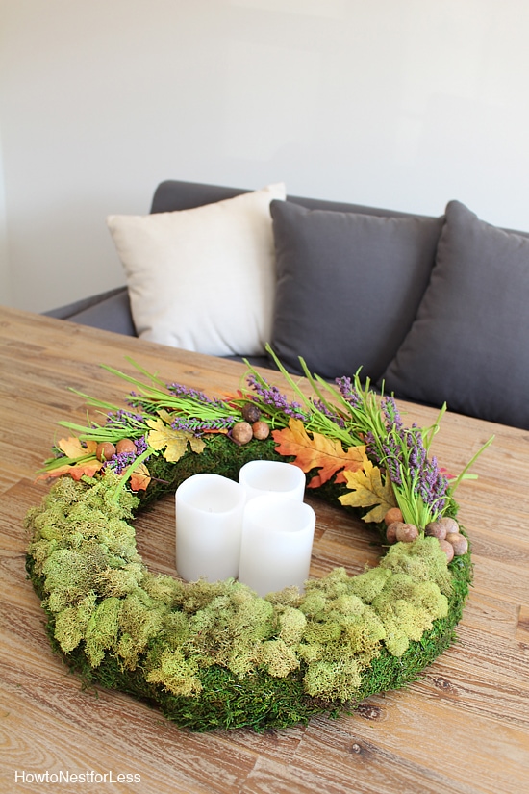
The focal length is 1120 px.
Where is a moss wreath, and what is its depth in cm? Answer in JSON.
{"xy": [226, 617], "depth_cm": 121.0}
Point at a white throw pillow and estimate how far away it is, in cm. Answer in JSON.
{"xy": [203, 273], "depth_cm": 264.2}
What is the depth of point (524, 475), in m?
1.71
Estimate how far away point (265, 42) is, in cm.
302.2
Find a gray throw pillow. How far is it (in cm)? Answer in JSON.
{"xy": [347, 286], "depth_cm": 258.0}
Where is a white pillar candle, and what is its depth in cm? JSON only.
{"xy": [209, 527], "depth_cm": 134.4}
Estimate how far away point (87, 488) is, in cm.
141.0
